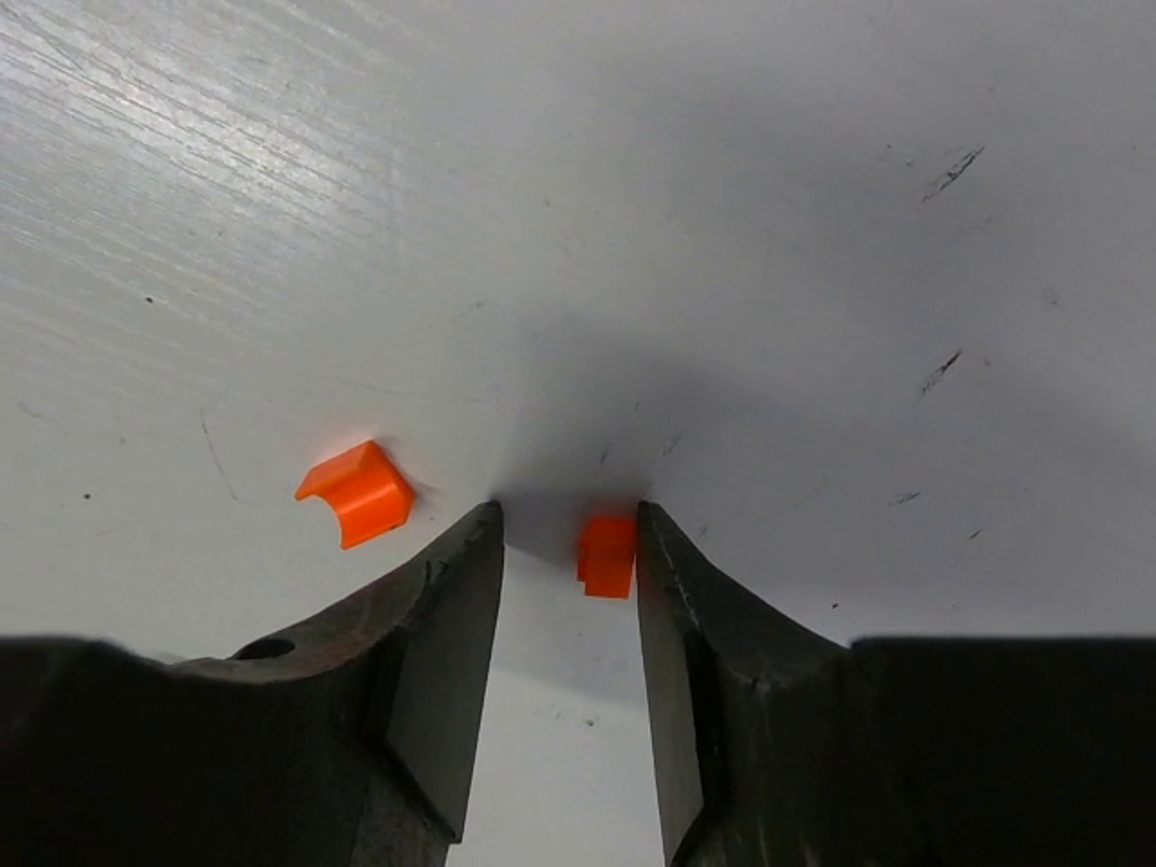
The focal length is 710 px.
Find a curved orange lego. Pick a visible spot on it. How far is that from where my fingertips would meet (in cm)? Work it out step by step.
Where the fingertips would meet: at (567, 518), depth ~ 14.9 cm
Curved orange lego: at (371, 497), depth ~ 14.0 cm
Forward = object depth - fingertip depth = 14.0 - 14.9 = -0.9 cm
Right of the fingertips ~ -3.9 cm
Down from the fingertips ~ -0.5 cm
Straight-line distance = sqrt(forward**2 + right**2 + down**2) = sqrt((-0.9)**2 + (-3.9)**2 + (-0.5)**2) = 4.0 cm
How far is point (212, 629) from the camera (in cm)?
16.8
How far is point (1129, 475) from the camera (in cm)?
14.3
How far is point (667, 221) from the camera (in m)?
0.12
